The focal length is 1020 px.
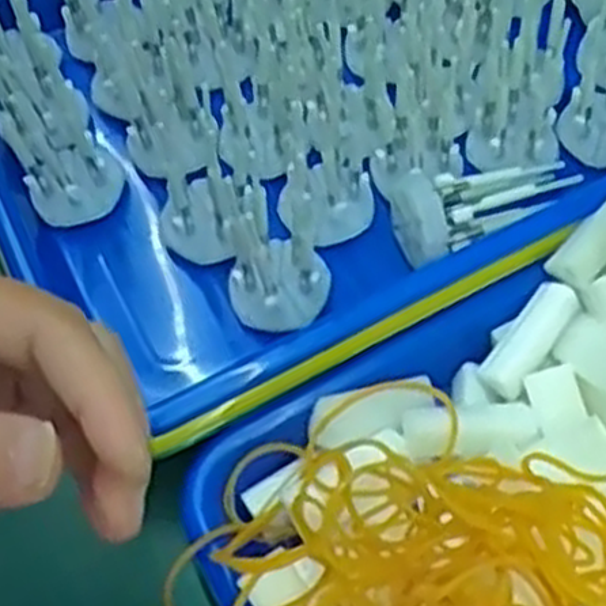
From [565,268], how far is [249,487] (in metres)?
0.139

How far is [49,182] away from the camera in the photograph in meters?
0.422

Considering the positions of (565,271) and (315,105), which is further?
(315,105)

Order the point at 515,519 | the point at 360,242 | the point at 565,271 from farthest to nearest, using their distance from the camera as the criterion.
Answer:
the point at 360,242, the point at 565,271, the point at 515,519

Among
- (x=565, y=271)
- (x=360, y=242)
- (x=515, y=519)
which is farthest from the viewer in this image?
(x=360, y=242)

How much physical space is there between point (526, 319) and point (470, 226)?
0.043 m

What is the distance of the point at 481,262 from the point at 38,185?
0.184 metres

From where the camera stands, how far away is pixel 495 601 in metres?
0.281

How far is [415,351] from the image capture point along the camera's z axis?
15.01 inches

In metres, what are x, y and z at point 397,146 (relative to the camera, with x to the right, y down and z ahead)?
(0.039, -0.065, 0.418)

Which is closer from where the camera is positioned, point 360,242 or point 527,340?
point 527,340

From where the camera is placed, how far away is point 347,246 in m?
0.414

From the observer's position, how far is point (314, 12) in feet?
1.466

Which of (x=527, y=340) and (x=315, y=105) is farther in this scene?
(x=315, y=105)

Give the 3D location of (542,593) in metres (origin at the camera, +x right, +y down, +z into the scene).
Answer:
(0.065, 0.078, 0.281)

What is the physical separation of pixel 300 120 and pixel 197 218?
0.202 ft

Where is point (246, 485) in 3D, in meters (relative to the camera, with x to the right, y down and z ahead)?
(-0.020, 0.064, 0.371)

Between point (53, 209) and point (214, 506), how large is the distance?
150mm

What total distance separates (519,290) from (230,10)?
0.193 meters

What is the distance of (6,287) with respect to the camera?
0.247m

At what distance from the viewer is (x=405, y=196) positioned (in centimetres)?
39.5

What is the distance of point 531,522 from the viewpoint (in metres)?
0.294

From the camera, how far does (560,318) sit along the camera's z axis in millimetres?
375
